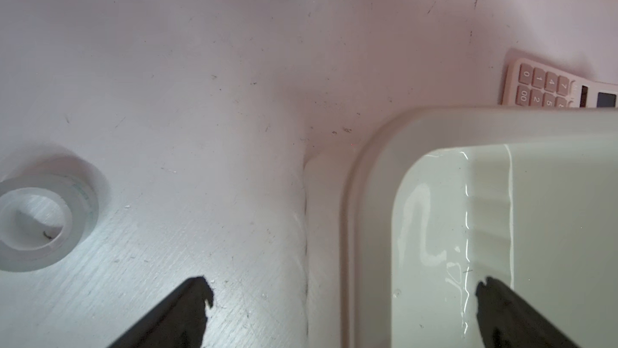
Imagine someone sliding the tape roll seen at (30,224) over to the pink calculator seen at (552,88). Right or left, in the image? right
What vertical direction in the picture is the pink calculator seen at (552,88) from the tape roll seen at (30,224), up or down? up
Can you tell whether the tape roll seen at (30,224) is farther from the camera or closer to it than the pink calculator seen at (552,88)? closer
